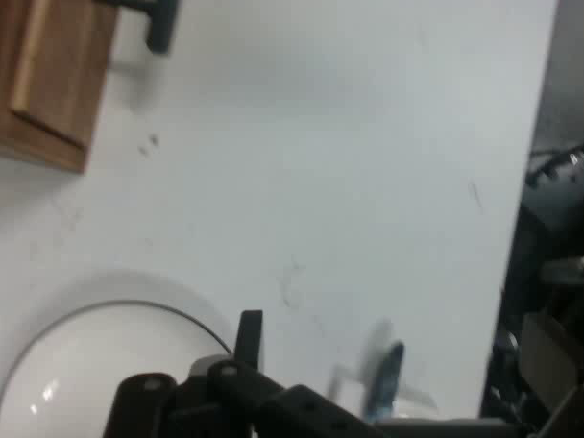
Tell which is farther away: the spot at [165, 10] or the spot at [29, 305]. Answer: the spot at [29, 305]
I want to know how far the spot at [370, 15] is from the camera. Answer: about 0.453 meters
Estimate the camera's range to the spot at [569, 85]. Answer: about 1.103 meters
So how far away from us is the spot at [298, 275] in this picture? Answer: about 0.438 meters
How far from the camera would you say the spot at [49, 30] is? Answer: about 0.330 meters
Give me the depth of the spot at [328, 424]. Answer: about 0.102 meters
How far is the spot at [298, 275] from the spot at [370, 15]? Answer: about 0.208 meters
